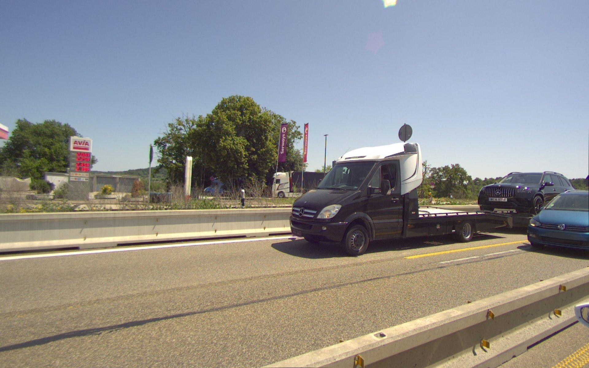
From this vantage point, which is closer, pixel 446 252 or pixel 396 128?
pixel 446 252

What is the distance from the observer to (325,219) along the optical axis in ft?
23.2

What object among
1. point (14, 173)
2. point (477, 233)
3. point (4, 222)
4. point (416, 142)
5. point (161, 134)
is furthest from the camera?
point (161, 134)

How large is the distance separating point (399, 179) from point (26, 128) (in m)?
58.6

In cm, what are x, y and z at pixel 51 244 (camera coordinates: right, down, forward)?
(-532, 121, 653)

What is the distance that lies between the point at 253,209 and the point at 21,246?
5.23 metres

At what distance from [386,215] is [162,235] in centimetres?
565

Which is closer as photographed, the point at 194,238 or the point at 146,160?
the point at 194,238

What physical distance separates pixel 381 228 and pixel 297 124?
151ft

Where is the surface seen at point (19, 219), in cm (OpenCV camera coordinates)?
(-584, 68, 636)

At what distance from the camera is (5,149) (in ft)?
146

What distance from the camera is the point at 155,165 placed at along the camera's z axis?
51.2 m

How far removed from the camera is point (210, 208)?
8.37 m

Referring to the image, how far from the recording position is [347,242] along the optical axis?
8.17m

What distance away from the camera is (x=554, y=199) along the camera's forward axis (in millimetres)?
9159

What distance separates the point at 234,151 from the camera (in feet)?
95.3

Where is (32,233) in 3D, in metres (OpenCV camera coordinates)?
(-5.67, 0.97, 6.48)

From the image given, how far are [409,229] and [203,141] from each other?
29620 mm

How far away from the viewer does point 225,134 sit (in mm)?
28779

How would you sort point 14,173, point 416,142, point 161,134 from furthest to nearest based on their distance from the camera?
1. point 161,134
2. point 14,173
3. point 416,142

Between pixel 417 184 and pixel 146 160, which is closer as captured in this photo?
pixel 417 184

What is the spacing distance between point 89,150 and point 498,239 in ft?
93.8

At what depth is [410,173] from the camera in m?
7.80
